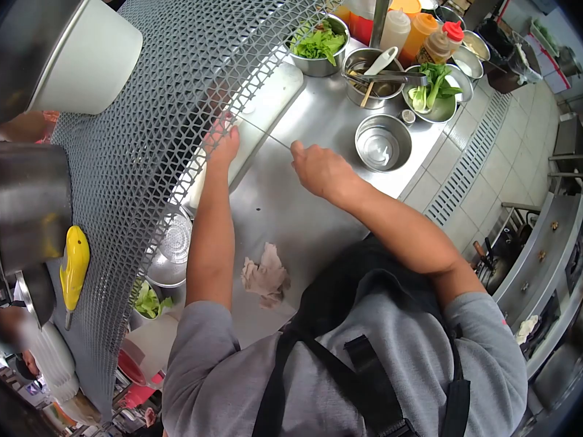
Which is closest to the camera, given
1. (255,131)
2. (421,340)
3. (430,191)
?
(421,340)

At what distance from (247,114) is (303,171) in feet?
0.902

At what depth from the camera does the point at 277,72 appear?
1.565ft

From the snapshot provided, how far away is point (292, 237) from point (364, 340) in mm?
372

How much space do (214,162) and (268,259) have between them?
26.4cm

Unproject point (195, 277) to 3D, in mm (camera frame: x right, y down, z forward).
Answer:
(-148, 93, 319)

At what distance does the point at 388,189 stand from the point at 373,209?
0.839 feet

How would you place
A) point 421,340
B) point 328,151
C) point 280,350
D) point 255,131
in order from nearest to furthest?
point 421,340 → point 280,350 → point 328,151 → point 255,131

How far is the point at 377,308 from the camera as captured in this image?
0.817 feet

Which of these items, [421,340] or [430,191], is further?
[430,191]

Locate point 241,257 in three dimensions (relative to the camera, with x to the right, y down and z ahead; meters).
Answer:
(-0.132, 0.103, 0.581)

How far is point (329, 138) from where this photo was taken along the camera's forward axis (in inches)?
19.70

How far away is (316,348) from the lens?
0.706ft

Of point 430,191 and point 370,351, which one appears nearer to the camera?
point 370,351

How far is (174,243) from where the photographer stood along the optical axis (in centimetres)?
56.5

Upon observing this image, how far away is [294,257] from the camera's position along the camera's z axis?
0.561 metres

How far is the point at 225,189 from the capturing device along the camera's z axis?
42.6 centimetres

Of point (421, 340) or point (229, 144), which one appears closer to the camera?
point (421, 340)

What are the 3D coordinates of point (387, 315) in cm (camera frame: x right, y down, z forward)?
(11.4, 11.5, 23.1)

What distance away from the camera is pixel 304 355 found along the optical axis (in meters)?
0.206

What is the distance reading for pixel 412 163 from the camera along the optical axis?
492 mm

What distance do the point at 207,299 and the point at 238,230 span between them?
0.299 meters

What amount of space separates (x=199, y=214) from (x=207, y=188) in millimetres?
60
